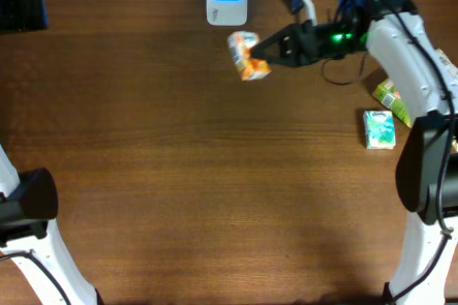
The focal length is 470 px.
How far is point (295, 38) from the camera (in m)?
0.730
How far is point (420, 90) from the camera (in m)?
0.541
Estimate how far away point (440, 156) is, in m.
0.508
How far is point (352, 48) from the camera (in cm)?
72.8
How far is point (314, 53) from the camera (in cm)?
70.3
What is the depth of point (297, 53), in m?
0.731
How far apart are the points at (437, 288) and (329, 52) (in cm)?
36.9
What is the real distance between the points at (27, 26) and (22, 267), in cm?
29.9
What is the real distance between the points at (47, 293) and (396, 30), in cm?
56.3
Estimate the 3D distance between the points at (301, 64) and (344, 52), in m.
0.071
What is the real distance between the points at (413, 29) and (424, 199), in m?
0.220
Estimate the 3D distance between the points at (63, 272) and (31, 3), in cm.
34.7
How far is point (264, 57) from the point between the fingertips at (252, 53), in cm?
2.1
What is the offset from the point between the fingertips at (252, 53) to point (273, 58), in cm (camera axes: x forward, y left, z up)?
-1.1, -3.2, -1.0
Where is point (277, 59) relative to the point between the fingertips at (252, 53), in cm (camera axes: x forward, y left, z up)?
-1.4, -3.8, -1.2
